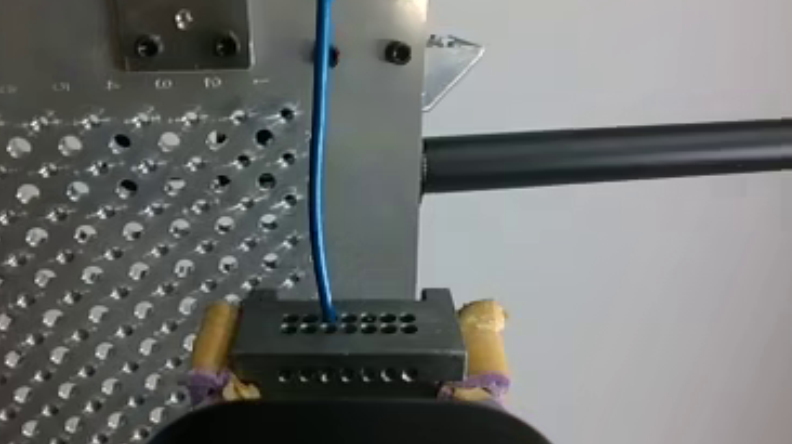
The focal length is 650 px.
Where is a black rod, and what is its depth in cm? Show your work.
Location: (535, 159)
Edge pixels: (609, 128), (612, 180)
Span in pixels = √((612 - 609)² + (180 - 128)²) = 52 px
True span ≈ 2.8 cm
Distance = focal length × true span / span in pixels = 650 × 2.8 / 52 = 35.0 cm
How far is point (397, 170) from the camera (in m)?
0.30
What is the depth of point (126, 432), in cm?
32.8
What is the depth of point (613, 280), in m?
0.38
